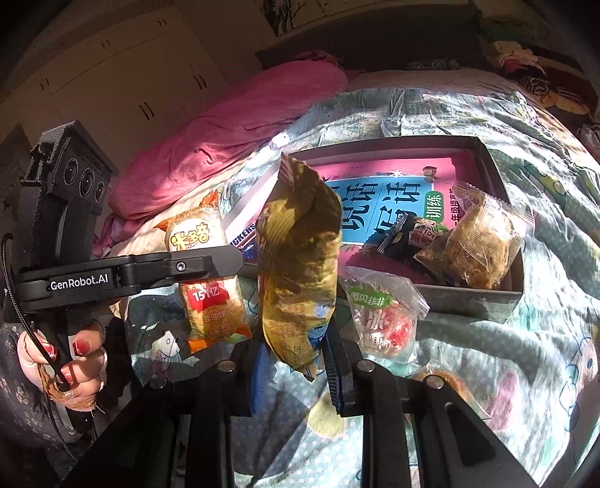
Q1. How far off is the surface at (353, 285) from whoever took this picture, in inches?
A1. 4.3 inches

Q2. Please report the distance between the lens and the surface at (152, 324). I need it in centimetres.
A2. 25.6 centimetres

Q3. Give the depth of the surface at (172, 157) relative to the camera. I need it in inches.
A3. 23.9 inches

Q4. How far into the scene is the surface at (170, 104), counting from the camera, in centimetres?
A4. 176.4 centimetres

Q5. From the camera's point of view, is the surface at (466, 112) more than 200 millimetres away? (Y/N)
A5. Y

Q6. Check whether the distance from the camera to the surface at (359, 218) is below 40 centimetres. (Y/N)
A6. Y

